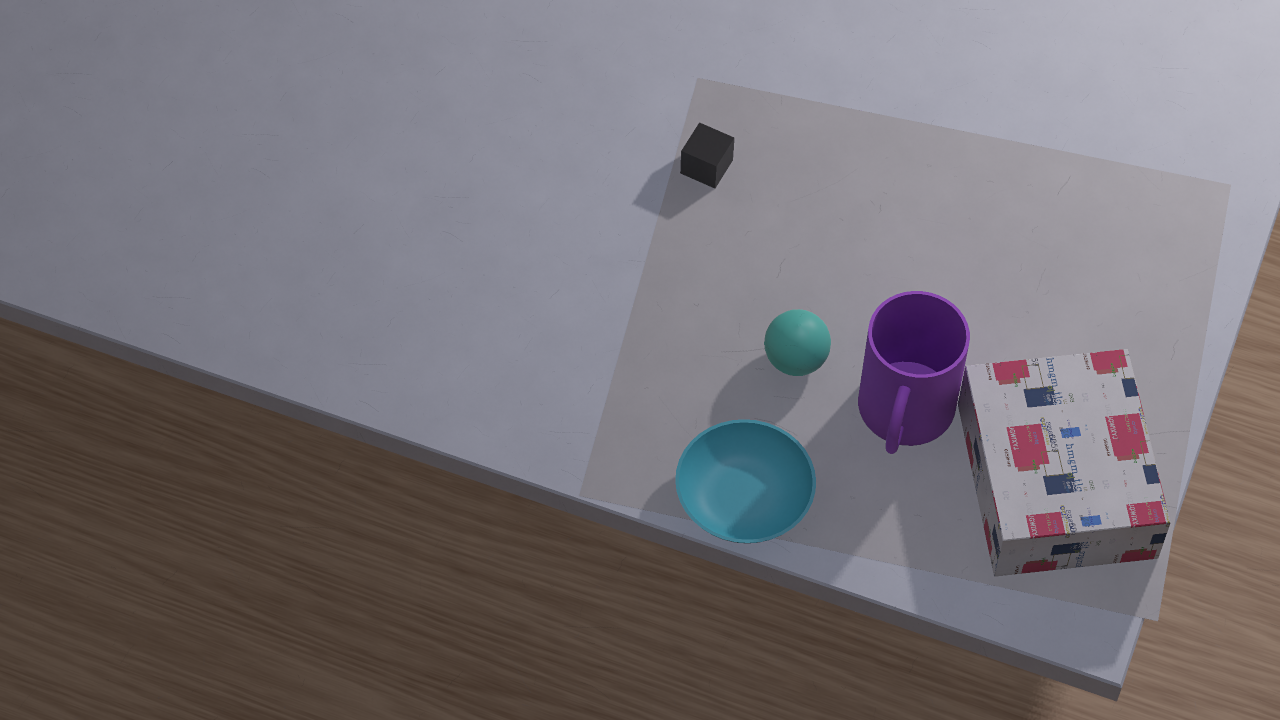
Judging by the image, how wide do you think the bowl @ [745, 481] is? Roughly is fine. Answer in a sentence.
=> Measured across, the bowl @ [745, 481] comes to 0.1 metres.
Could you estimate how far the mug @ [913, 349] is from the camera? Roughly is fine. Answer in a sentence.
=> The mug @ [913, 349] has a depth from the camera of 2.6 metres.
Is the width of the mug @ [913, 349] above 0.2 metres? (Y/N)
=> N
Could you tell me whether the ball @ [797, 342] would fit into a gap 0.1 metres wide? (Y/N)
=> Y
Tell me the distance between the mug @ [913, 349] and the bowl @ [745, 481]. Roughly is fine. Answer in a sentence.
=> Going straight from the mug @ [913, 349] to the bowl @ [745, 481] covers 0.2 metres.
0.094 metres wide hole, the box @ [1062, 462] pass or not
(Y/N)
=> N
